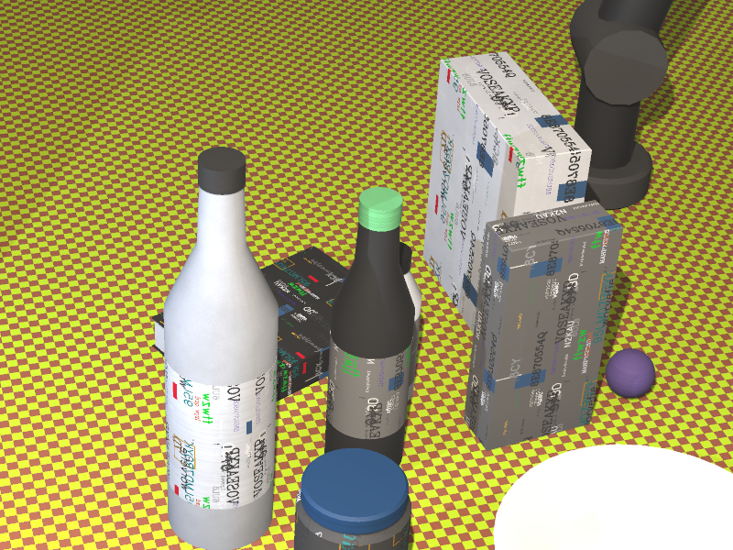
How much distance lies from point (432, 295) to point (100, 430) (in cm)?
32.7

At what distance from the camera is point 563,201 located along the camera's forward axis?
128.1 cm

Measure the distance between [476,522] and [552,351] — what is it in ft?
0.46

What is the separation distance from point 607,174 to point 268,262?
0.34 m

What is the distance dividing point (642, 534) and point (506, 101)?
35.9 centimetres

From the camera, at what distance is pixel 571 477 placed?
123.1 cm

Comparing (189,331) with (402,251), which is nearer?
(189,331)

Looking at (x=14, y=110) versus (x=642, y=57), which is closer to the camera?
(x=642, y=57)

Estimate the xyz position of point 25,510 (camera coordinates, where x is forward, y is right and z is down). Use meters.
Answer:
(1.192, -0.247, 0.170)

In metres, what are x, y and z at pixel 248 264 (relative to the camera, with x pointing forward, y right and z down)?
(1.063, -0.076, -0.007)

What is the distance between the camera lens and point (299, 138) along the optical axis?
164.3cm

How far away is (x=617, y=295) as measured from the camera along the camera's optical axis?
4.761 feet

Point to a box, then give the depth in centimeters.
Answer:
(492,165), 129.7 centimeters

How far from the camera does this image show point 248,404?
3.607ft

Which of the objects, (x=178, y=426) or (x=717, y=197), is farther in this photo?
(x=717, y=197)

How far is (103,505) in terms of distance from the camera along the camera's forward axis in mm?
1200

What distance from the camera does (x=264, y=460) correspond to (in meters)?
1.14

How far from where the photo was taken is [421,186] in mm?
1582
